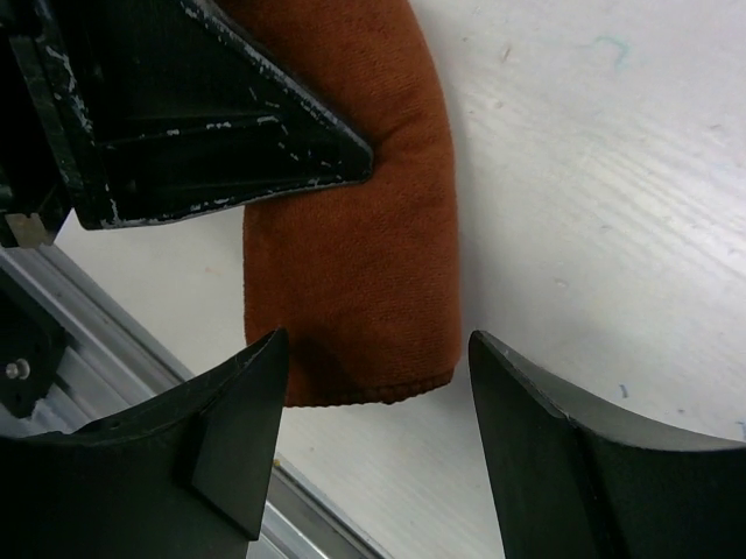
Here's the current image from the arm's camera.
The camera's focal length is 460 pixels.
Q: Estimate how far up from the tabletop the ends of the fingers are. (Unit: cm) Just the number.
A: 5.2
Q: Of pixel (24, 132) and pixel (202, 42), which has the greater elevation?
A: pixel (24, 132)
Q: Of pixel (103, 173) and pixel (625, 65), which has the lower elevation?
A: pixel (625, 65)
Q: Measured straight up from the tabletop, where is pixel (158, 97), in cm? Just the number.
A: 9.4
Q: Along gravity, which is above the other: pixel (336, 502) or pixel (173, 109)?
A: pixel (173, 109)
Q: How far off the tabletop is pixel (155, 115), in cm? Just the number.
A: 9.3
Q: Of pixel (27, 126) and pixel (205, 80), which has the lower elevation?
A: pixel (205, 80)
